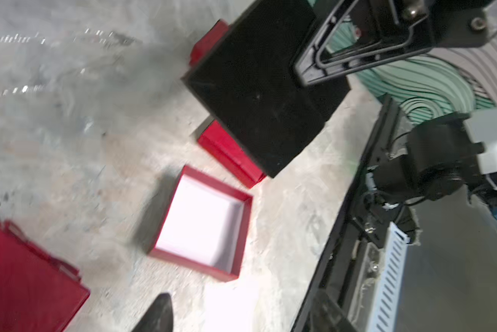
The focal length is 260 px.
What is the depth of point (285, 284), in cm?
28.5
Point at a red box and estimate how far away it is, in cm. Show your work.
Location: (204, 228)
Edge pixels: (192, 268), (225, 183)
Span in pixels = sqrt((225 - 192)^2 + (268 - 183)^2) = 91 px
True span ≈ 8.7 cm
Depth = focal length * true span / span in pixels = 260 * 8.7 / 91 = 24.9 cm
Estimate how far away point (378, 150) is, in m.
0.477
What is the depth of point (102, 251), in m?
0.215
